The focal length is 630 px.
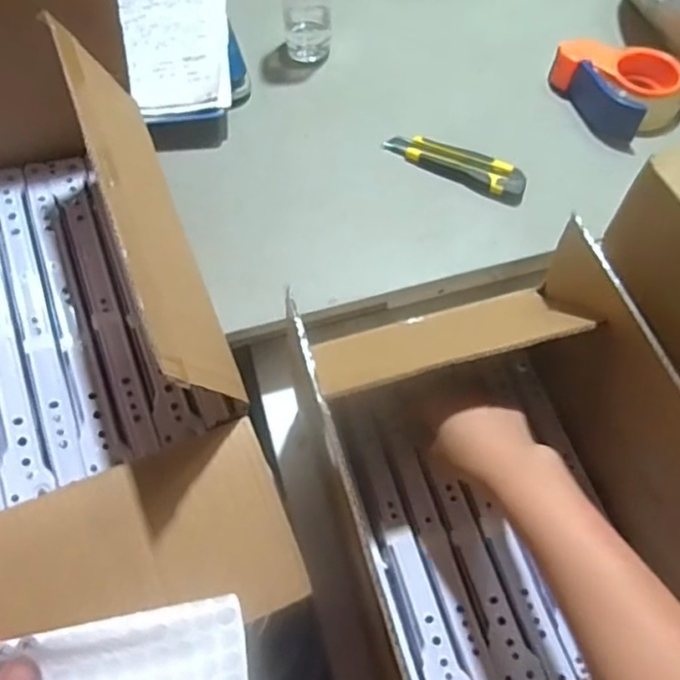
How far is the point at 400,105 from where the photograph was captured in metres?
0.768

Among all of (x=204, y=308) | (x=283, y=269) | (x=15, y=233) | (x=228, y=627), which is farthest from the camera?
(x=283, y=269)

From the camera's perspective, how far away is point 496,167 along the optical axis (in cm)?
70.4

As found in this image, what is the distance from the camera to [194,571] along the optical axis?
412 mm

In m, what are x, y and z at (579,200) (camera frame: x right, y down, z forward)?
(0.254, -0.150, 0.672)

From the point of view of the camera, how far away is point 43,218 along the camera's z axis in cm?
53.5

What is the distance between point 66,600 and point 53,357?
0.624 ft

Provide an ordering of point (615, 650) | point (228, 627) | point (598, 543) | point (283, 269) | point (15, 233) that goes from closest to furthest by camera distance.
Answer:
point (228, 627)
point (615, 650)
point (598, 543)
point (15, 233)
point (283, 269)

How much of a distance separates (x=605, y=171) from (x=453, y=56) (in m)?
0.288

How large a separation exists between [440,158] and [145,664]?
573 mm

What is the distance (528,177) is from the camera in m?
0.705

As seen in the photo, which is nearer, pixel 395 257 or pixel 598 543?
pixel 598 543

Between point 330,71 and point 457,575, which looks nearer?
point 457,575

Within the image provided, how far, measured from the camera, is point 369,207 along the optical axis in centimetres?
71.5

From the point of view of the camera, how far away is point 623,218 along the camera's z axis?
1.829ft

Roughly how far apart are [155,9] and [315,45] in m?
0.219

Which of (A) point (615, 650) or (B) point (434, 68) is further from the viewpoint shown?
(B) point (434, 68)

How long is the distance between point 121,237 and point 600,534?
1.166 feet

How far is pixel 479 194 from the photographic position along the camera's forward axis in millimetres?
701

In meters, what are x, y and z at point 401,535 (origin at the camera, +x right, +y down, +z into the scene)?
(0.054, 0.172, 0.576)

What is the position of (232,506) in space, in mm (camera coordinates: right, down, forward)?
(-73, 111, 430)

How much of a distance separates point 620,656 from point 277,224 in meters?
0.510

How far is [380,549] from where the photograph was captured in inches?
22.47
